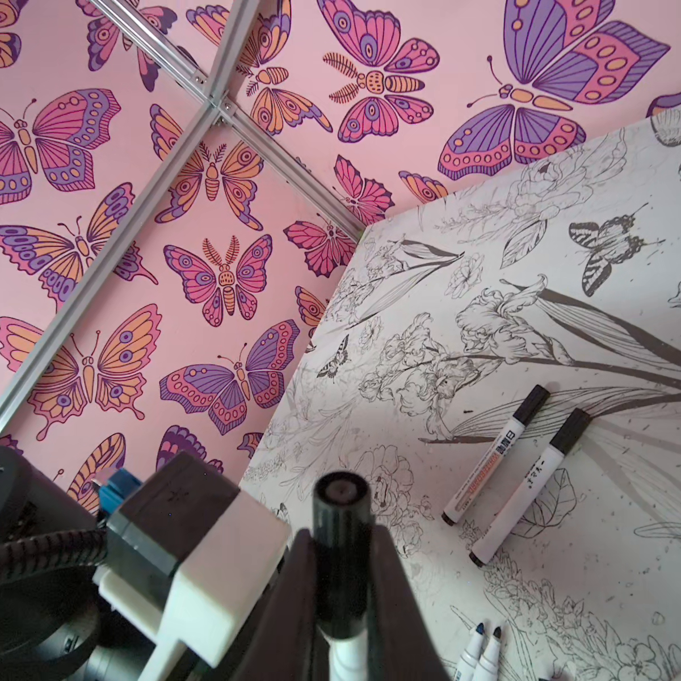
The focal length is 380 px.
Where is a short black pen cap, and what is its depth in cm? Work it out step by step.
Pixel: (536, 398)
Opposite edges: (519, 421), (544, 388)
Apparent size = sqrt((544 - 519)^2 + (421 - 388)^2) = 41 px
Actual size ≈ 3.3 cm
Distance = focal length * actual size / apparent size = 380 * 3.3 / 41 = 30.6 cm
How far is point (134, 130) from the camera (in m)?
0.686
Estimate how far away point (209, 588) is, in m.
0.098
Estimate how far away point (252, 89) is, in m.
0.685
